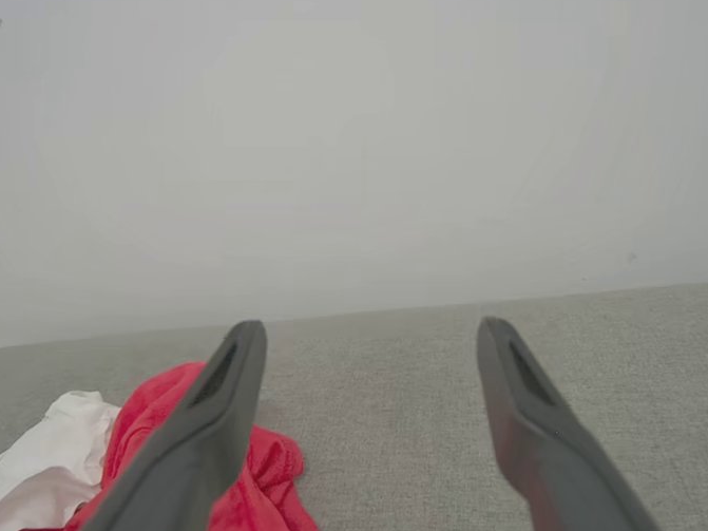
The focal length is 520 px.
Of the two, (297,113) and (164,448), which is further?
(297,113)

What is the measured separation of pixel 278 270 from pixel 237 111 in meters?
0.200

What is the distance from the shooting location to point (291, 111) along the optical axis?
0.600 meters

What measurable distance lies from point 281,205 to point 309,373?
0.940ft

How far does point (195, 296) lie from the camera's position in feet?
2.336

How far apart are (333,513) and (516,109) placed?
454 millimetres

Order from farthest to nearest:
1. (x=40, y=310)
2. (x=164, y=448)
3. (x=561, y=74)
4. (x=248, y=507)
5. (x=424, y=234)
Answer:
(x=40, y=310), (x=424, y=234), (x=561, y=74), (x=248, y=507), (x=164, y=448)

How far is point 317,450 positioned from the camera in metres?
0.328

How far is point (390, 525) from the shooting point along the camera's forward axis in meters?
0.268

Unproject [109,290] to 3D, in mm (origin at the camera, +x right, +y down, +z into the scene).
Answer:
(-338, 35, 727)

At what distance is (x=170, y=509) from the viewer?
0.222 feet

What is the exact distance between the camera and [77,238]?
70.4 cm

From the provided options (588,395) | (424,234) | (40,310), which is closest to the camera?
(588,395)

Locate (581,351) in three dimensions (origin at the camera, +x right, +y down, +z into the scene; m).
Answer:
(0.165, 0.062, 0.371)

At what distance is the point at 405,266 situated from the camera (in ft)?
2.149

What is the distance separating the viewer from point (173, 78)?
0.605 metres

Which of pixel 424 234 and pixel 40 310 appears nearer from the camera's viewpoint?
pixel 424 234

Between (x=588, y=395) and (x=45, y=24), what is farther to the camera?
(x=45, y=24)

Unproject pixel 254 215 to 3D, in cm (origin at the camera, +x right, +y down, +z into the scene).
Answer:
(-12.2, -6.2, 65.6)

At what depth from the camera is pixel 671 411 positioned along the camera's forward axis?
0.302 m

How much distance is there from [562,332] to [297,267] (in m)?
0.364

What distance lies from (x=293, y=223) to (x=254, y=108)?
0.461 ft

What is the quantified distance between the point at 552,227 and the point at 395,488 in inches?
16.42
